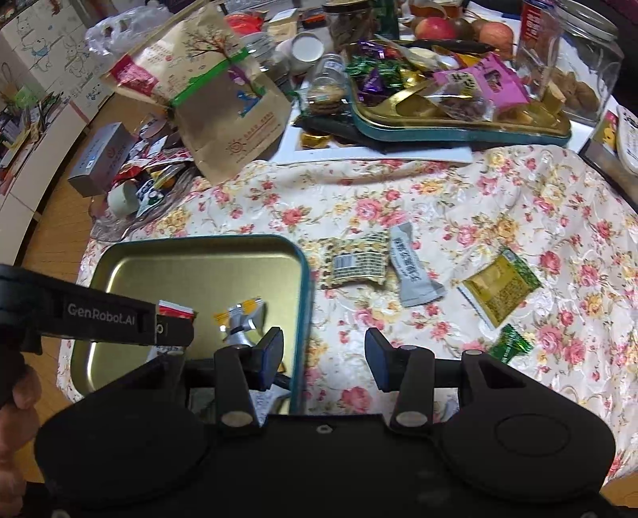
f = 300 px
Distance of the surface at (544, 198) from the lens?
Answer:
Depth: 0.258 metres.
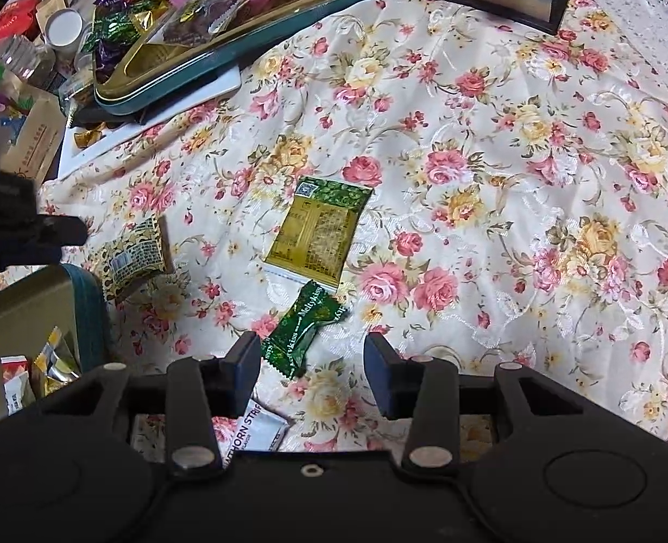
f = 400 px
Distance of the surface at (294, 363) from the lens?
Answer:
Depth: 0.241 metres.
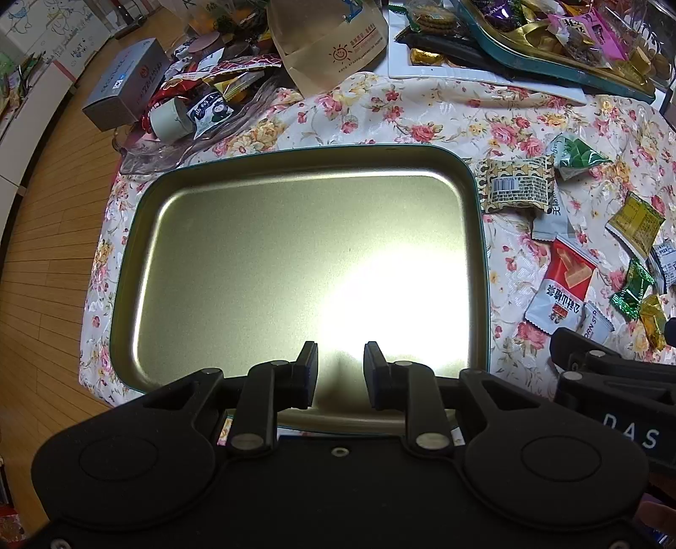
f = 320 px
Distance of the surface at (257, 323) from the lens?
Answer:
Depth: 0.240 metres.
